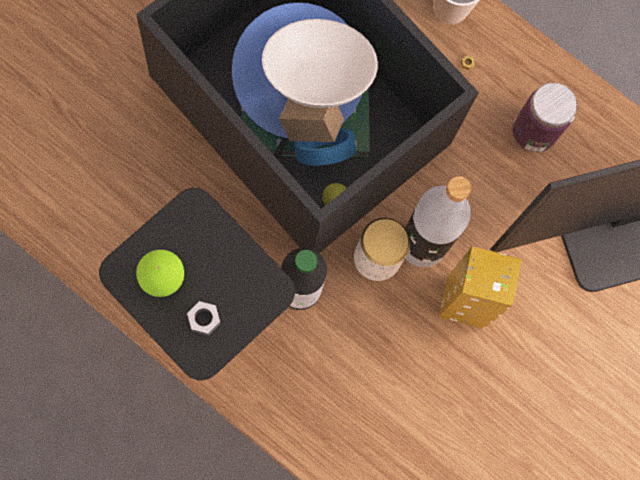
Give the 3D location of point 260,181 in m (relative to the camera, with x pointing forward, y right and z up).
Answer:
(1.604, -0.088, 0.087)

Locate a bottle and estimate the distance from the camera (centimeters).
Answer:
(438, 222), 149.4 centimeters

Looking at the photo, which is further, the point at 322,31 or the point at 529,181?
the point at 529,181

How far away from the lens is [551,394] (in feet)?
5.441

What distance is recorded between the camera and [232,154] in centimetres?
163.6

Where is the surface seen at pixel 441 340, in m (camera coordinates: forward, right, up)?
(1.668, 0.188, -0.155)

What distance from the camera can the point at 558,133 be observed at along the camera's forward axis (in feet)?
5.488

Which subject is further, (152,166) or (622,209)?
(152,166)

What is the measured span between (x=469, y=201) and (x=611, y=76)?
102.6 centimetres

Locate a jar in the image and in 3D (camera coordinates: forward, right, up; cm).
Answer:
(544, 117), at (164.0, 34.1, 18.6)

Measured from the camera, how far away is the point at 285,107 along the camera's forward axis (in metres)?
1.618

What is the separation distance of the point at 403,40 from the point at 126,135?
46.6cm

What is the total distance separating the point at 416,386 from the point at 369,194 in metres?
0.308

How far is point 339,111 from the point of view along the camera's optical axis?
1.617m

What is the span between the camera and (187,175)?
5.604ft

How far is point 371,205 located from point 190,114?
317 millimetres

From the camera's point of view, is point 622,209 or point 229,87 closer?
point 622,209

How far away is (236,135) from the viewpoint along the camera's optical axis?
1.531 meters

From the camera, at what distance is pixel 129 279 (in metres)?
1.456
